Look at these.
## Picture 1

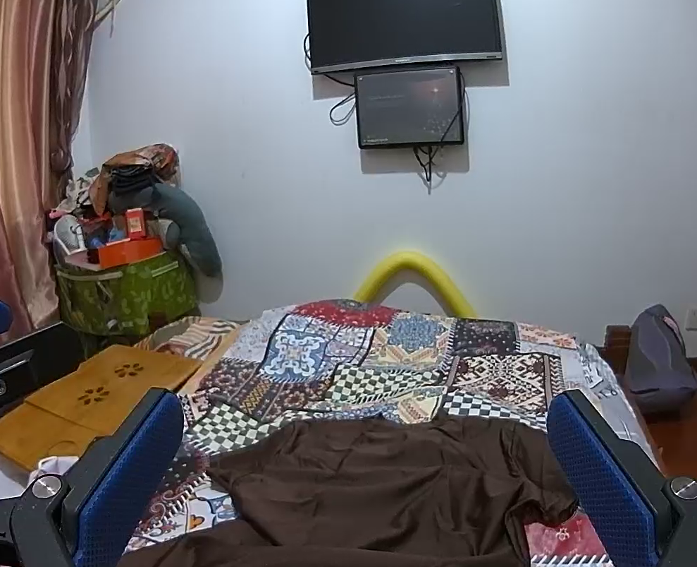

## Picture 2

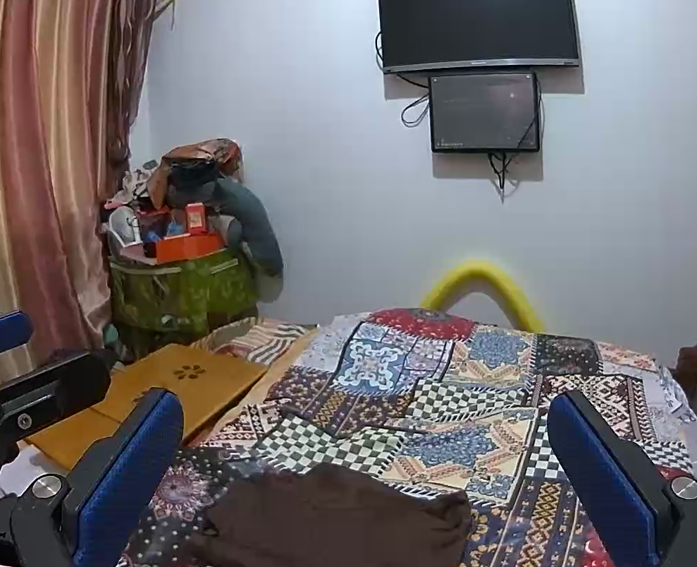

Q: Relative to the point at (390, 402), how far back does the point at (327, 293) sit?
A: ~112.6 centimetres
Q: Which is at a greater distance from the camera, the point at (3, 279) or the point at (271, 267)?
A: the point at (271, 267)
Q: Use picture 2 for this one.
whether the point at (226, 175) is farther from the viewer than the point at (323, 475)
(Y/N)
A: Y
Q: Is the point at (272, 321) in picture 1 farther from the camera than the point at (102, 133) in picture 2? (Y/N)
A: N
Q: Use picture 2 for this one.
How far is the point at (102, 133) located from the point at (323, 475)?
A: ~194.9 centimetres
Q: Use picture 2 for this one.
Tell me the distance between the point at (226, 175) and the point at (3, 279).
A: ~104.8 centimetres
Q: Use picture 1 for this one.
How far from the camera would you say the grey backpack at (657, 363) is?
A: ~123.4 centimetres
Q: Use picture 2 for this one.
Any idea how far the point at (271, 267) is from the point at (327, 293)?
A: ~26.8 centimetres
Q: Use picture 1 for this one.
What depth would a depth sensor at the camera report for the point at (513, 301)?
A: ~162.5 centimetres
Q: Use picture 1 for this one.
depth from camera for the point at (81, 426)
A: ~72.1 centimetres
